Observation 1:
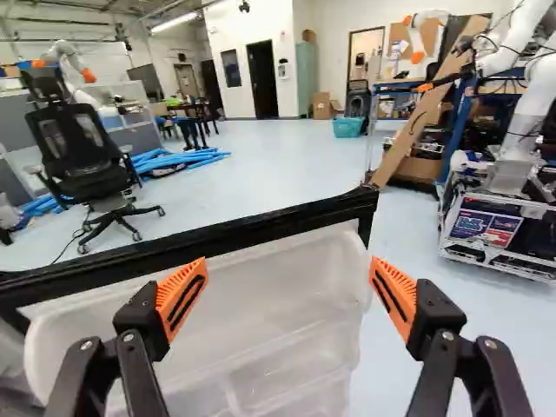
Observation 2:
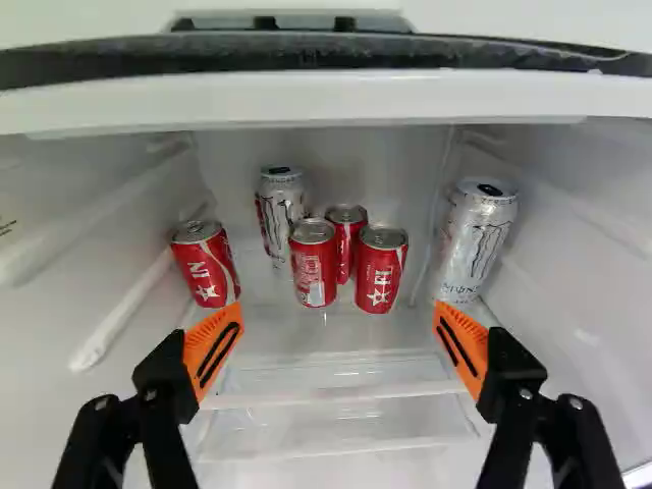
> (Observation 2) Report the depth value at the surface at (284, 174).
roughly 0.27 m
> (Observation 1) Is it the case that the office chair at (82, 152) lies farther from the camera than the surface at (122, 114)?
no
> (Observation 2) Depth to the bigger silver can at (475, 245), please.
roughly 0.24 m
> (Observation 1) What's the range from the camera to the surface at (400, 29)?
roughly 4.02 m
